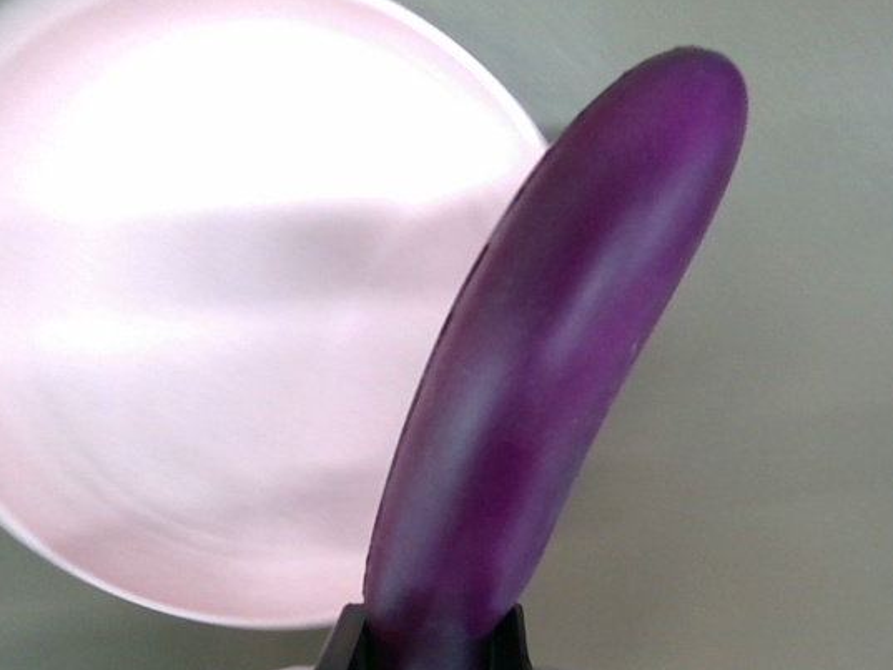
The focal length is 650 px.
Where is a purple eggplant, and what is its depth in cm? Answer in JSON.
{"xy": [574, 278], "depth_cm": 10.8}
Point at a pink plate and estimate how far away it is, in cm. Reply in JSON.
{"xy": [220, 203], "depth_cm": 18.3}
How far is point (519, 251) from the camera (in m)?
0.11
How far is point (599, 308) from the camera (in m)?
0.11
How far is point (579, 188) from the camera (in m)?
0.11
